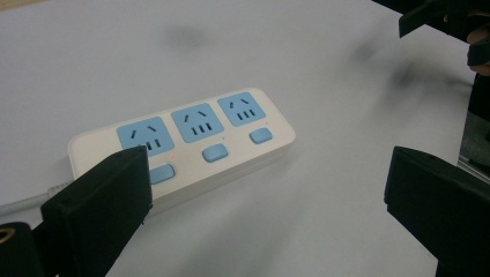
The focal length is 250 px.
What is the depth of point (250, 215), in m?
0.20
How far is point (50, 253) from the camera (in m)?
0.06
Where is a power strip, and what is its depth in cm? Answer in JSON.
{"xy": [213, 139], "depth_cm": 19.8}
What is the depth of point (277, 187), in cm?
21.7
